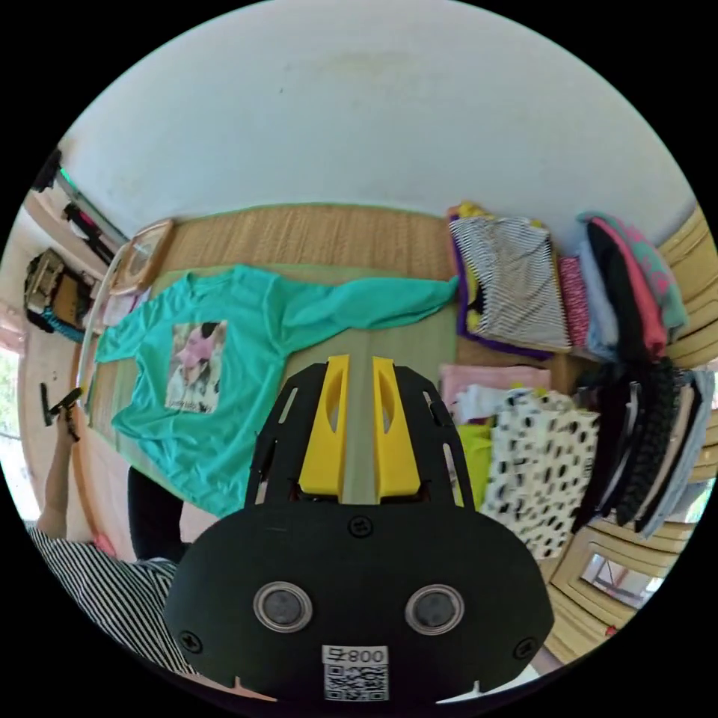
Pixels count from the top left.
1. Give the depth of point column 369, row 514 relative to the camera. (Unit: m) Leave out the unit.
0.048
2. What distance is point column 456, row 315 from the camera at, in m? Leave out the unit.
0.460
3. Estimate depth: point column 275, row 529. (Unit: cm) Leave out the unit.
4.2
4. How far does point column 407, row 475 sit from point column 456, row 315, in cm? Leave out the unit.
47.5
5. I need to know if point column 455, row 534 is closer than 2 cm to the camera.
no
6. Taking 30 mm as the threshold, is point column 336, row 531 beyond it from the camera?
yes
